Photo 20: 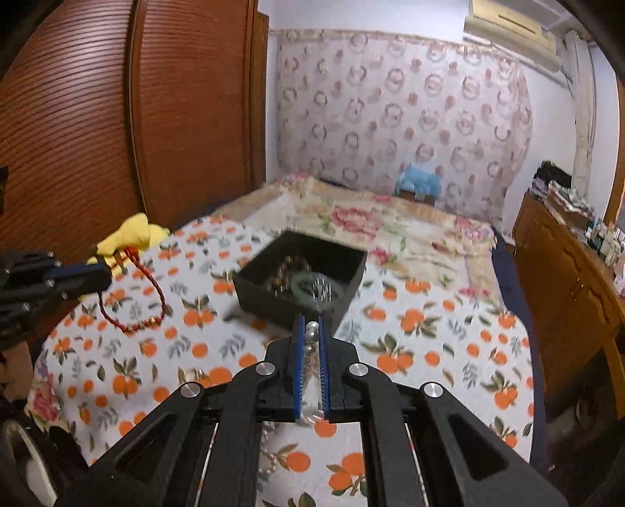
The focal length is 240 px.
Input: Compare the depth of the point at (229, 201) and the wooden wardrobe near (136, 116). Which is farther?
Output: the point at (229, 201)
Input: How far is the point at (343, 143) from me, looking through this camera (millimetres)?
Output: 1950 millimeters
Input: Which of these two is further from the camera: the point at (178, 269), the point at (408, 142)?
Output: the point at (408, 142)
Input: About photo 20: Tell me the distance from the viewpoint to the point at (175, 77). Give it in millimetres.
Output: 654 millimeters
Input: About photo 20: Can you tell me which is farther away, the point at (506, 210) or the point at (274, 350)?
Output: the point at (506, 210)
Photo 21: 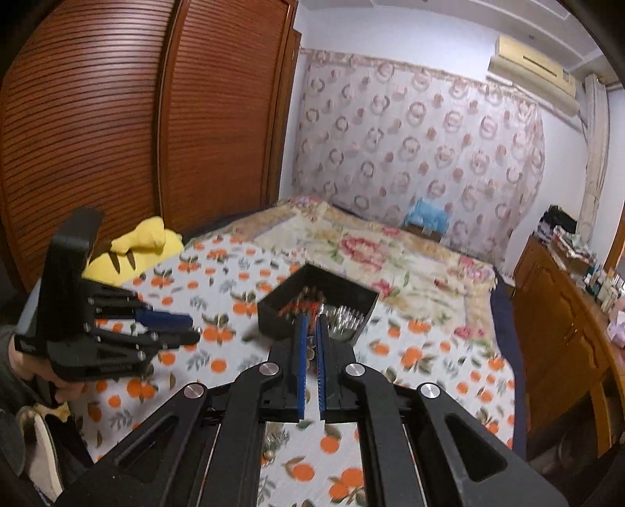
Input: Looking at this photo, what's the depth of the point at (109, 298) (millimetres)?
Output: 169 millimeters
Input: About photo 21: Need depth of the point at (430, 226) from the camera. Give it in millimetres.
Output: 1821 millimeters
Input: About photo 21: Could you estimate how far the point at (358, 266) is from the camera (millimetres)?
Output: 1057 millimeters
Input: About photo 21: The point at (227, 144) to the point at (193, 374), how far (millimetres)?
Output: 1093 millimeters
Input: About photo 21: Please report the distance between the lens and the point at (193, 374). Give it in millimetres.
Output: 252 millimeters
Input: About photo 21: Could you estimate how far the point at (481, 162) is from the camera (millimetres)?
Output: 1483 millimeters
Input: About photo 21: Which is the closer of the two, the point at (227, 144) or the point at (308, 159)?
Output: the point at (227, 144)
